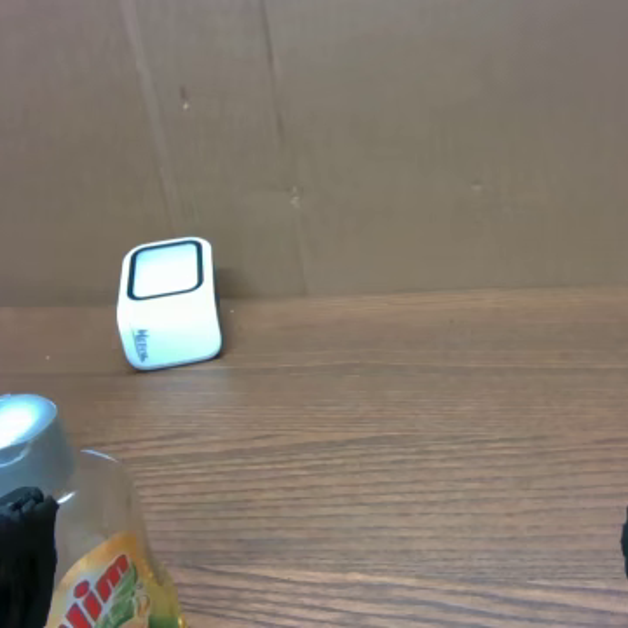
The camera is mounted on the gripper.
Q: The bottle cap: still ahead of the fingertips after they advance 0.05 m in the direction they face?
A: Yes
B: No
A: A
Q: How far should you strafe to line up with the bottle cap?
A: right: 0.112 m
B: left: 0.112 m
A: B
